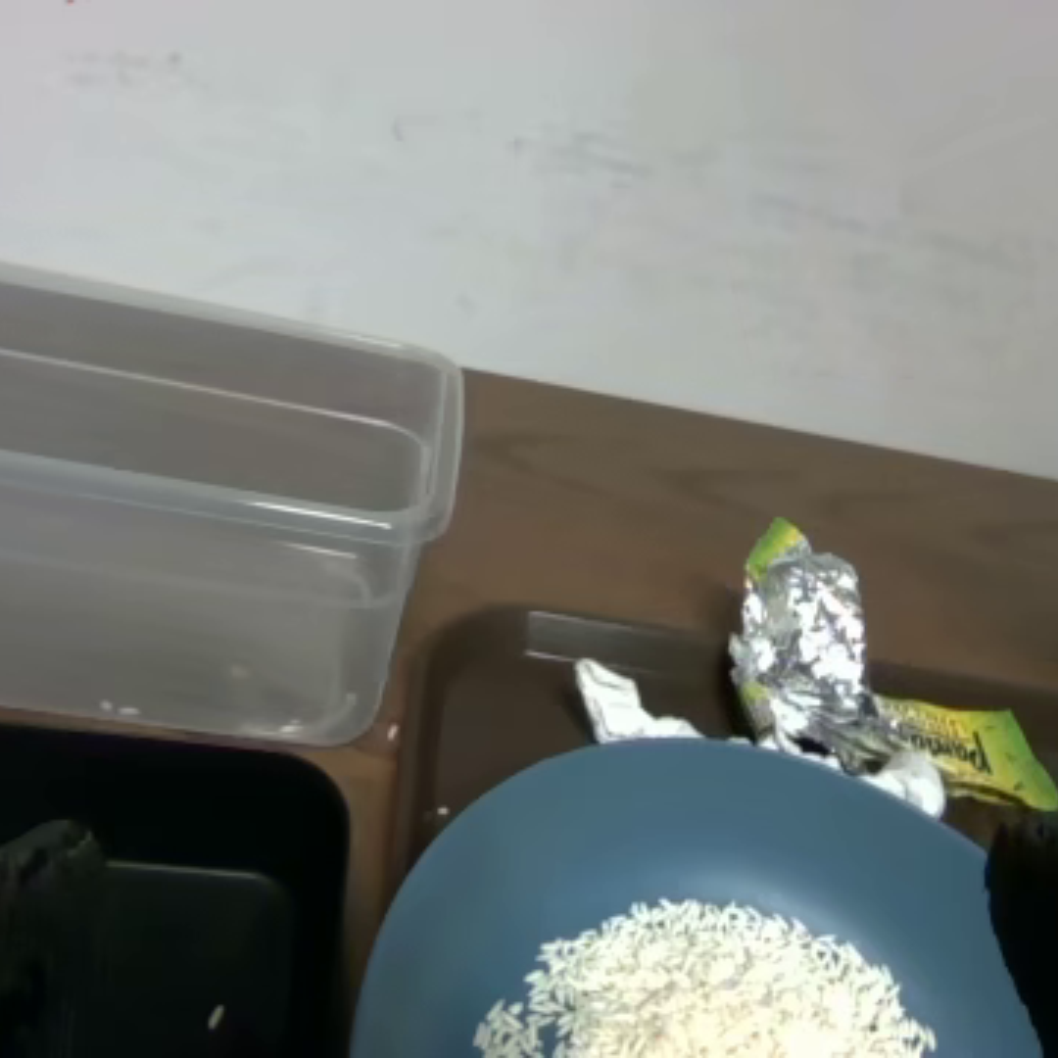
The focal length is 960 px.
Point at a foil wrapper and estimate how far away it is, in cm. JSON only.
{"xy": [803, 680], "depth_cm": 36.0}
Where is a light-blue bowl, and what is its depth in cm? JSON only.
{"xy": [627, 824], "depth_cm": 28.4}
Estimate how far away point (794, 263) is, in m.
0.593
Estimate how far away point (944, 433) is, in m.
0.662
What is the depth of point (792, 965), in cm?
27.8
